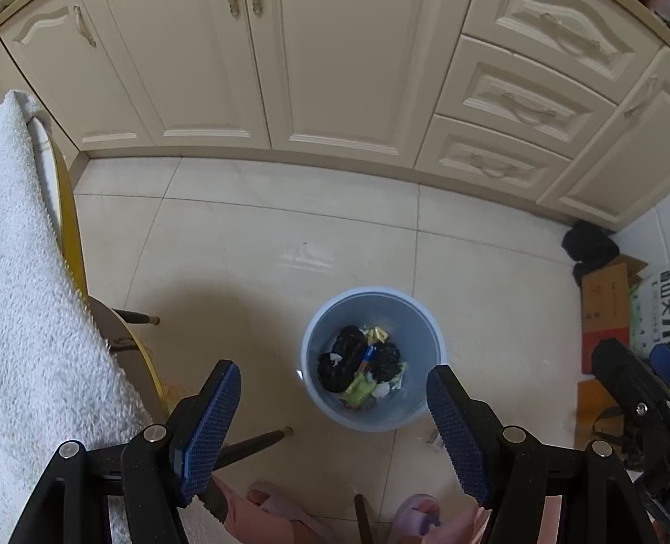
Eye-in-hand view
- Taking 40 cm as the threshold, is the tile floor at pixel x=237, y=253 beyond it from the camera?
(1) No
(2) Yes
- (2) Yes
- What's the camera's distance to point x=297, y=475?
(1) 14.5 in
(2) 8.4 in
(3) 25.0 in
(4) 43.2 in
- (3) 25.0 in
